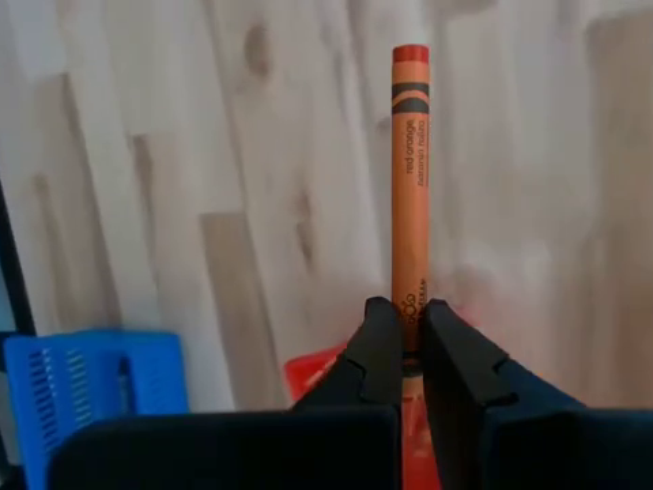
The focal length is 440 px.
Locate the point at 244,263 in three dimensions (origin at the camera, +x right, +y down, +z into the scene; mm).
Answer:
(-57, 13, 320)

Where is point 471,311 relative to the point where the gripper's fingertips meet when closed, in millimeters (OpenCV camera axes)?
(67, 23, 158)

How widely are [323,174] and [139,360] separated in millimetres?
173

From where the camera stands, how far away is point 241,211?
1.034 feet

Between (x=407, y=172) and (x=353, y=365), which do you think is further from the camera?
(x=407, y=172)

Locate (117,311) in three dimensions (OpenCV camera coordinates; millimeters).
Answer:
(-164, 53, 369)

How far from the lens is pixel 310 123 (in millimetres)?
287

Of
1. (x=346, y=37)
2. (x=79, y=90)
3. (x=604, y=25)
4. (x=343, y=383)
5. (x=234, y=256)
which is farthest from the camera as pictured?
(x=79, y=90)

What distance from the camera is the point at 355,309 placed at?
0.965ft

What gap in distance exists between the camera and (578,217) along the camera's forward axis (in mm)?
235

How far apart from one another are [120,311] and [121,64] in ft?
0.611

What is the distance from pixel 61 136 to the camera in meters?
0.364

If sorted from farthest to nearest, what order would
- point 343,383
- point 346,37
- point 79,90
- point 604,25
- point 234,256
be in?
point 79,90 > point 234,256 > point 346,37 > point 604,25 > point 343,383

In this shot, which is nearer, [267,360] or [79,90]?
[267,360]

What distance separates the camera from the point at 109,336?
336mm

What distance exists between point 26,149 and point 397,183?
1.260 ft

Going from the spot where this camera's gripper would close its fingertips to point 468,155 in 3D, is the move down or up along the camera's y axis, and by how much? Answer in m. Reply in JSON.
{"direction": "up", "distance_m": 0.071}

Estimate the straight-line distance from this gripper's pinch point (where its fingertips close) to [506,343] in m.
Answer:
0.181

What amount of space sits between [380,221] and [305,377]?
4.13 inches

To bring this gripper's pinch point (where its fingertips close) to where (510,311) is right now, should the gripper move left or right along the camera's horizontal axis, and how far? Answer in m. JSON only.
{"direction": "right", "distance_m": 0.089}

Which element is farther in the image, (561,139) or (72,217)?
(72,217)

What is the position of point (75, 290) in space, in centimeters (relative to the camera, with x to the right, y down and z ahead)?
(-20.3, 3.7, 38.3)

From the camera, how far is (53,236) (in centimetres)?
38.2

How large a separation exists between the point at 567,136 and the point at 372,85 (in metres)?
0.119

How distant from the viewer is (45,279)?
0.392 m

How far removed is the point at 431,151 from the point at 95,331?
29.6 centimetres

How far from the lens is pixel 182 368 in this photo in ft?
1.148
